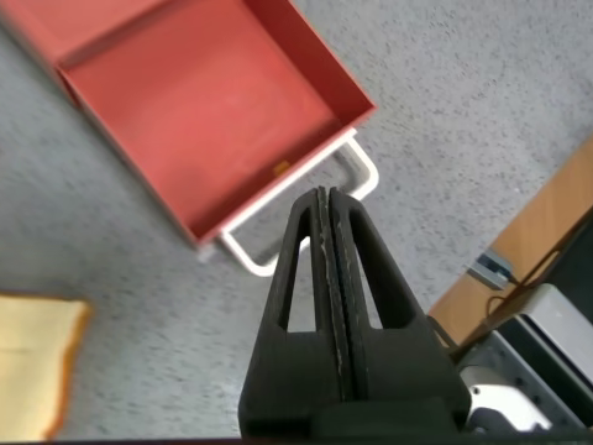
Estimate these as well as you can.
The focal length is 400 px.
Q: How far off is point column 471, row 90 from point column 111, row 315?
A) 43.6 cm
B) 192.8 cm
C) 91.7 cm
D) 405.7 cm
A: A
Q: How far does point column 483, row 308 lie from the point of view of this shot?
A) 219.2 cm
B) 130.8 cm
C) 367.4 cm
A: B
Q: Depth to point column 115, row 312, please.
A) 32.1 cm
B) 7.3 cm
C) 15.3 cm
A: A
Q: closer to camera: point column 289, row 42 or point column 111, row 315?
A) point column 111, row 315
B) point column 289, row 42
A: A
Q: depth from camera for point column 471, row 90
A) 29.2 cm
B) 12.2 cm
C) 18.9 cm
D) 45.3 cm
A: D
